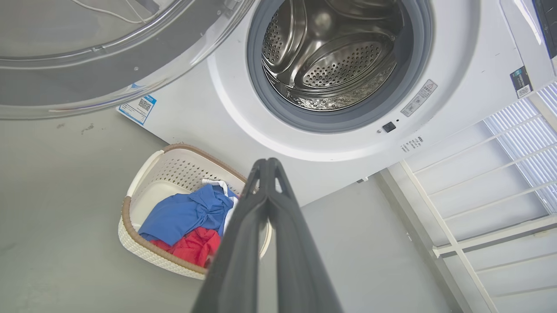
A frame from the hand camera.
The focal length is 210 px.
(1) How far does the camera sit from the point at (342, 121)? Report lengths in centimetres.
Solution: 51.0
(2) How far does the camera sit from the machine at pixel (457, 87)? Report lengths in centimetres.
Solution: 39.8
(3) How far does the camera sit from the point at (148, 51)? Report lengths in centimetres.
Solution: 27.1
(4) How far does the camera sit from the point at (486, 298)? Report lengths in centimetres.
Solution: 149.0
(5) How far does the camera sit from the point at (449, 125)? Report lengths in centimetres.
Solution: 44.9
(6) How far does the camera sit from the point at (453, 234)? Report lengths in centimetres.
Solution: 163.9
